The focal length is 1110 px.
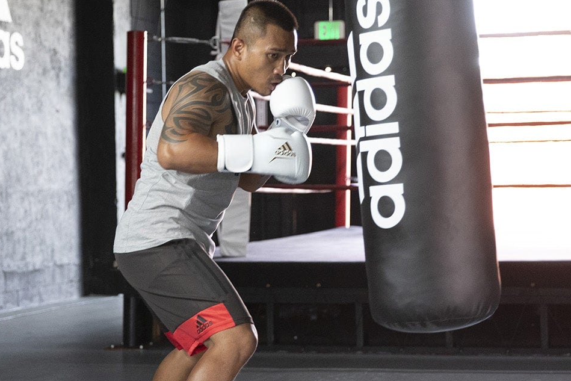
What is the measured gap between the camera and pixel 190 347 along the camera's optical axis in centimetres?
266

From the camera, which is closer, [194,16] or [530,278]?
[530,278]

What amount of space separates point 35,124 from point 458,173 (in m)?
5.58

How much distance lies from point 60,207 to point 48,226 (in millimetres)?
235

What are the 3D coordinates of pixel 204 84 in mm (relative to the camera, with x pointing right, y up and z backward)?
(-192, 251, -2630)

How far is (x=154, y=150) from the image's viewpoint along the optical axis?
2.70 m

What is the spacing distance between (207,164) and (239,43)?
1.10ft

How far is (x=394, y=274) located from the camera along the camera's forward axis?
2.49 meters

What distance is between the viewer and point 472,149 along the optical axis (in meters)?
2.49

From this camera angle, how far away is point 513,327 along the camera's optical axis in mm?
5003

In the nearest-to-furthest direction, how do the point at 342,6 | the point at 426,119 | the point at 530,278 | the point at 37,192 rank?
the point at 426,119 < the point at 530,278 < the point at 37,192 < the point at 342,6

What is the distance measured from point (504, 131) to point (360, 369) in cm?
418

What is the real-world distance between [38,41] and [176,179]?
5324 millimetres

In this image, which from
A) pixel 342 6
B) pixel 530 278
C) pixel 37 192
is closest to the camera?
pixel 530 278

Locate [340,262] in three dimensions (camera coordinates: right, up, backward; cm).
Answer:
(24, -32, -491)

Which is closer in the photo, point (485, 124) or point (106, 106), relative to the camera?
point (485, 124)

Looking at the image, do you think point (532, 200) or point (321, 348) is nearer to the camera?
point (321, 348)

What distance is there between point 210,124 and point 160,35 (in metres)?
6.59

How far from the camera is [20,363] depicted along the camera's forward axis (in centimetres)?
485

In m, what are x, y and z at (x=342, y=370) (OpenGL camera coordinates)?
(0.24, -0.74, -4.60)

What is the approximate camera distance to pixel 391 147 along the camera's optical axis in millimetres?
2466

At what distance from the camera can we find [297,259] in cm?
502

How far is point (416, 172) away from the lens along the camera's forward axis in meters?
2.45
